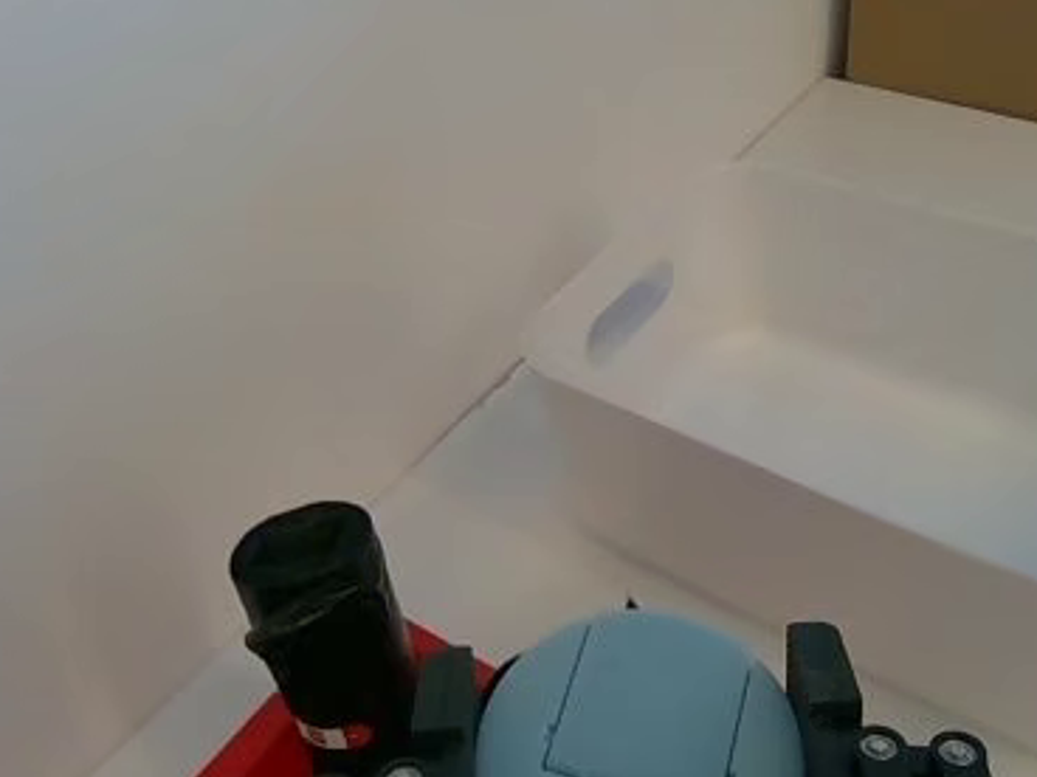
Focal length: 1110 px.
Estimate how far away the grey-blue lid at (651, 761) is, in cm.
16.8
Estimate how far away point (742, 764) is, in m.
0.17
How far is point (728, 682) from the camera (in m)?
0.17
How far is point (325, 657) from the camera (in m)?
0.36
